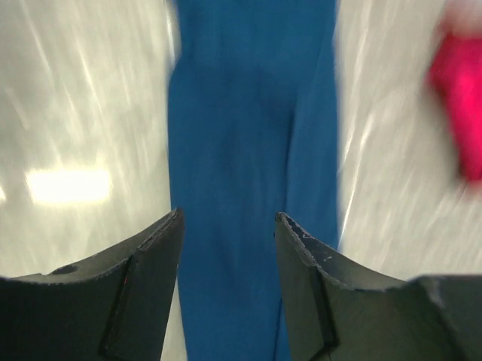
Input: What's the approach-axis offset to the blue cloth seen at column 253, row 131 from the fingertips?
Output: 0.181 meters
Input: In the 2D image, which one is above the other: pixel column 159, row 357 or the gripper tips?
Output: the gripper tips
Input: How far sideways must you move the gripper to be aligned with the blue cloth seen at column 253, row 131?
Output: right: 0.019 meters
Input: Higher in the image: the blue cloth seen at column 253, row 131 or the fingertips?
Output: the blue cloth seen at column 253, row 131
